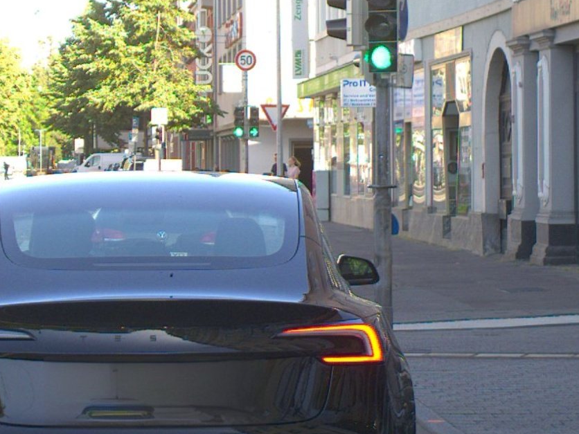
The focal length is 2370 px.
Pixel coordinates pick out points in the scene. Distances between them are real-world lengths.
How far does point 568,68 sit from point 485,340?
13561 mm

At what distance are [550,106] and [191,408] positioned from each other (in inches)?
1089

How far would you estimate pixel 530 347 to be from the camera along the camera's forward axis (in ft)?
62.4

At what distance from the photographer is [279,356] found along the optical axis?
7.45 meters

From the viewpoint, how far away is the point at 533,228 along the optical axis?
35091 mm

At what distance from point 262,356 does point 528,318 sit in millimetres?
15698

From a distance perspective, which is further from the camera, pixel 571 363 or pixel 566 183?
pixel 566 183

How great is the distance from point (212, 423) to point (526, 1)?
29.4 meters

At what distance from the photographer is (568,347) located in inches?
748

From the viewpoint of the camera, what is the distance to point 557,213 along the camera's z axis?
34.7 metres

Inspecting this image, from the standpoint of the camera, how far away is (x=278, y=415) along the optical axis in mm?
7485

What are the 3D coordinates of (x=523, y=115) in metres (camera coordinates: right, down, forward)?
(3.76, -1.63, 38.52)

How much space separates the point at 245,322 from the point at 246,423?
0.33 meters

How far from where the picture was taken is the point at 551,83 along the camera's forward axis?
34.6 metres

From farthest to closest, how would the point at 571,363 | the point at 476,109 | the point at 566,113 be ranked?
the point at 476,109 > the point at 566,113 > the point at 571,363

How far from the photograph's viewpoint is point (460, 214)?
43173 mm

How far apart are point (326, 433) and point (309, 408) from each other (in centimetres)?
10

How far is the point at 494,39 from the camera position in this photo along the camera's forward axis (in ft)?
130

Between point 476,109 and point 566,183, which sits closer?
point 566,183

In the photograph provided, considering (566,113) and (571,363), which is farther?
(566,113)

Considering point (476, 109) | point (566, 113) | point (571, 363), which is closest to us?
point (571, 363)

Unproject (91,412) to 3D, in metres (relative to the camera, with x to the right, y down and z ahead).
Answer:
(-0.63, 0.61, 7.48)

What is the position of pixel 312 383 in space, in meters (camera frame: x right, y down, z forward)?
(0.07, 0.52, 7.50)
